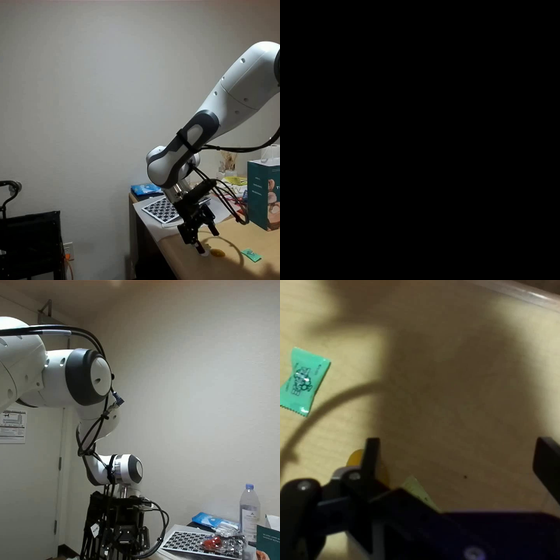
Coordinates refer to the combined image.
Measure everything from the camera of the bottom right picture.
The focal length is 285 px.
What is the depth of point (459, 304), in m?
0.270
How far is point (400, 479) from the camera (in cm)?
24.0
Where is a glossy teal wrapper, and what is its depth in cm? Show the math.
Location: (302, 381)
Endpoints: (289, 410), (312, 354)
Size in pixels = sqrt((312 - 289)**2 + (410 - 354)**2) = 61 px
Actual size ~ 5.7 cm
Distance from the camera = focal length * actual size / size in pixels = 285 * 5.7 / 61 = 26.6 cm
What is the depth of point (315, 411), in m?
0.266
